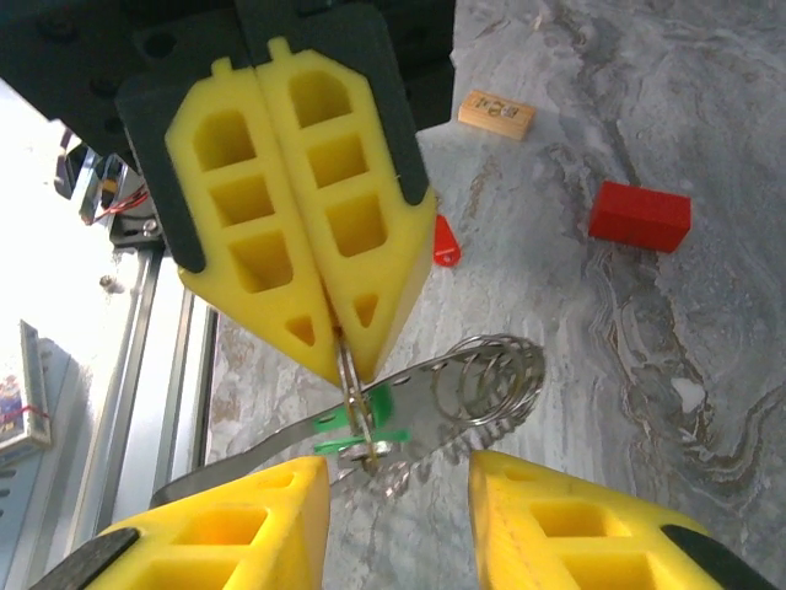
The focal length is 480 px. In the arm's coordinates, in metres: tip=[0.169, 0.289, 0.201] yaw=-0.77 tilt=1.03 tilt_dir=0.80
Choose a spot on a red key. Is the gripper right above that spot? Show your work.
Red key: pixel (443, 243)
Where the gripper would land: (401, 563)
Error right in the picture: about 0.034 m
Error up in the picture: about 0.199 m
Picture right, in the arm's axes = (cos(yaw), sin(yaw)) = (cos(-0.77), sin(-0.77)) = (0.718, -0.696)
Picture up, in the arm's axes = (-sin(yaw), cos(yaw)) = (0.696, 0.718)
Move = error right * picture right + error up * picture up = 0.034 * (0.718, -0.696) + 0.199 * (0.696, 0.718) = (0.163, 0.119) m
Goal = tip + move = (0.169, 0.289) + (0.163, 0.119) = (0.332, 0.408) m
Distance to move = sqrt(0.163^2 + 0.119^2) = 0.202 m
Lined up (within 0.02 m)? 0.202 >= 0.02, so no
